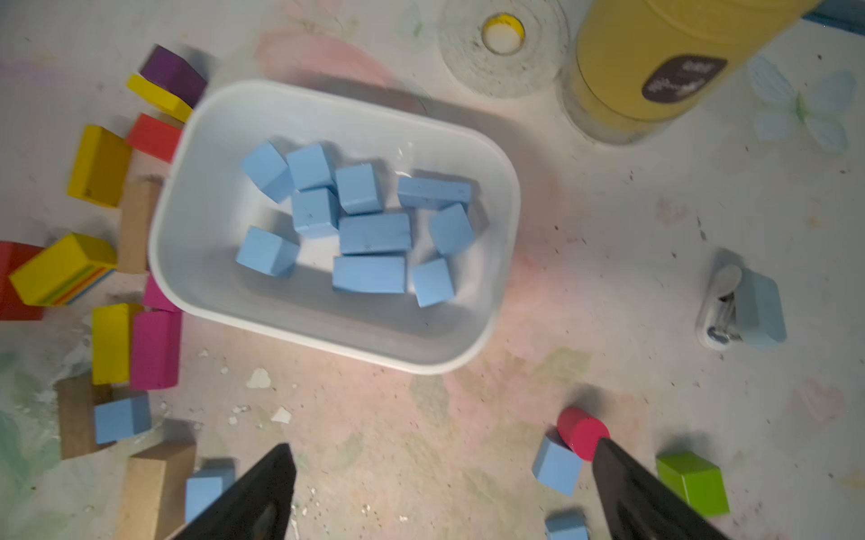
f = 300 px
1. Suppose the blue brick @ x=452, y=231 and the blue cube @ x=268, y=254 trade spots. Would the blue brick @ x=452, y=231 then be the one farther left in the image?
Yes
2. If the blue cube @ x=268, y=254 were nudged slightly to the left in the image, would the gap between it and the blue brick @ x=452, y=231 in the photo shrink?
No
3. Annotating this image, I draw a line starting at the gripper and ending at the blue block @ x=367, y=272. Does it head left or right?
Left
